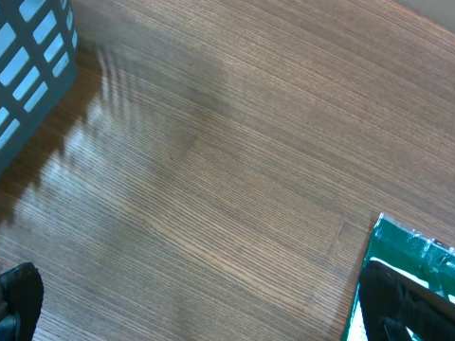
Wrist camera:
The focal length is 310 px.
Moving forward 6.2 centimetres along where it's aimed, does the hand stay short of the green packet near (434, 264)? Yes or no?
Yes
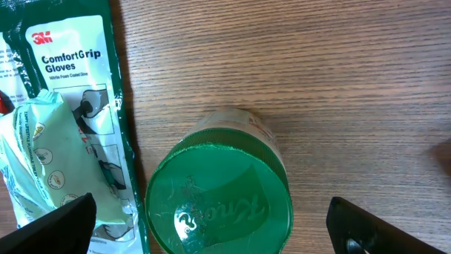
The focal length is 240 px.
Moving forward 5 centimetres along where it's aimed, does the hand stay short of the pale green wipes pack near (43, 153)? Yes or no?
Yes
